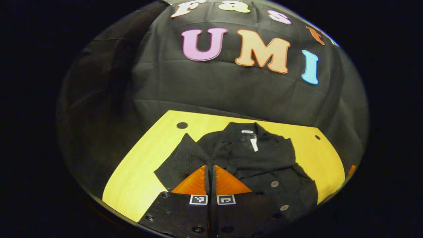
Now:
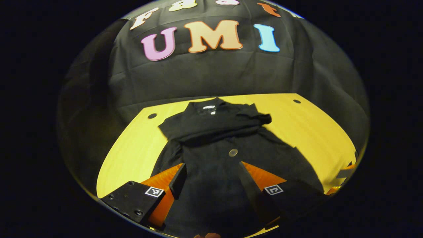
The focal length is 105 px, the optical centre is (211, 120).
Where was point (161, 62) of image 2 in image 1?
[200, 63]
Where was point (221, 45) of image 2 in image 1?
[268, 65]
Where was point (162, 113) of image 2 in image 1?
[194, 125]
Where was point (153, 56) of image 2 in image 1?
[192, 54]
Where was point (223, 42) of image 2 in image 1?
[271, 62]
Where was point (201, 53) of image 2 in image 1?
[246, 67]
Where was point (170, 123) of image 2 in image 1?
[208, 144]
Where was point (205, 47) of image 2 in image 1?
[252, 62]
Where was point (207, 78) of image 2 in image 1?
[244, 96]
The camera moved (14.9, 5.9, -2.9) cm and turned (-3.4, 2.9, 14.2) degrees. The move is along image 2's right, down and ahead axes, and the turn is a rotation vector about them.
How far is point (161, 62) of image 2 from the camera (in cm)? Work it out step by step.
In image 1: (200, 63)
Lens distortion: too large to triangulate
Estimated depth ≈ 55.7 cm
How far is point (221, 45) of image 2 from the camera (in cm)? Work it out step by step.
In image 1: (268, 65)
Lens distortion: too large to triangulate
Estimated depth ≈ 49.6 cm
